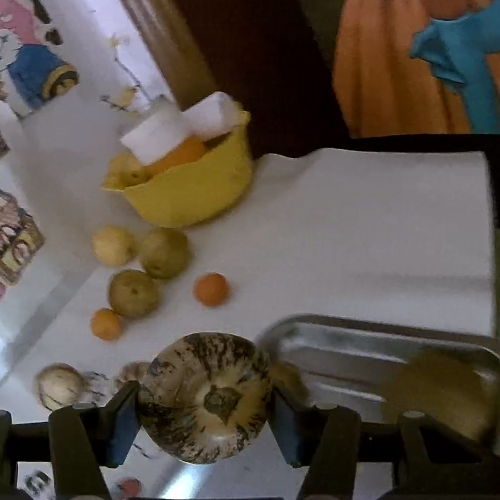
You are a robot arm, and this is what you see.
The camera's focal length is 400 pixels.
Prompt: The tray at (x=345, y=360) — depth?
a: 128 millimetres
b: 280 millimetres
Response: b

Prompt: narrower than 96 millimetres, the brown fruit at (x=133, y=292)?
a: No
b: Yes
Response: b

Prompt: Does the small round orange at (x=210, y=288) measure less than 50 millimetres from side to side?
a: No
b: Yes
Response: b

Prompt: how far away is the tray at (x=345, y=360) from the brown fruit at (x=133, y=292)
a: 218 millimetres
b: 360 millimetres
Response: a

